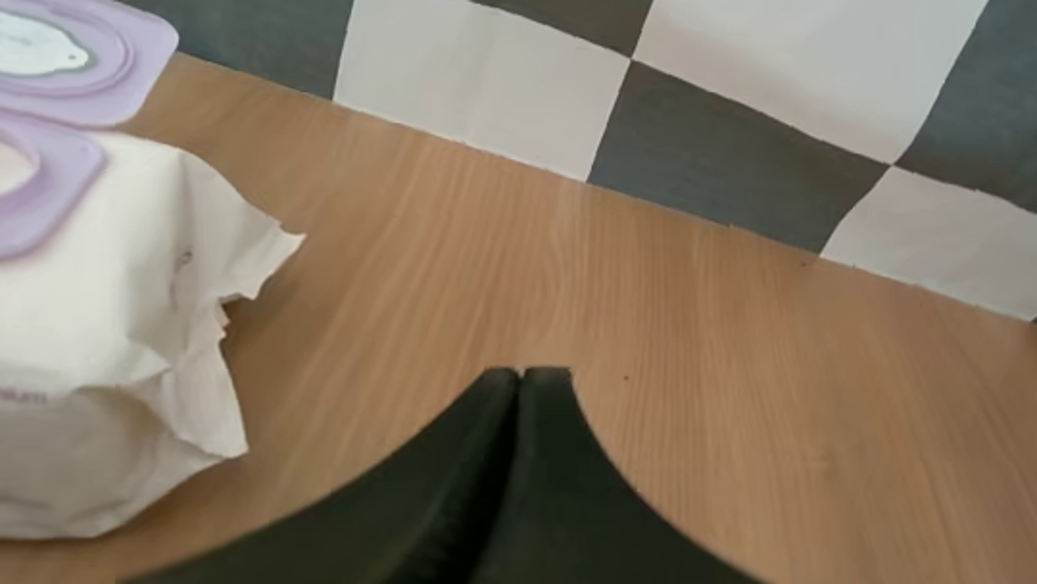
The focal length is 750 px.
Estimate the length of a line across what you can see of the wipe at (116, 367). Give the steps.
True size ~ 11.4 cm
Edge pixels: (73, 535), (173, 149)
Apparent size = sqrt((173 - 73)**2 + (535 - 149)**2) = 399 px
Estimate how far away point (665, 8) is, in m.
0.380
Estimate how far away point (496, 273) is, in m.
0.356
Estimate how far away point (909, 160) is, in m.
0.415
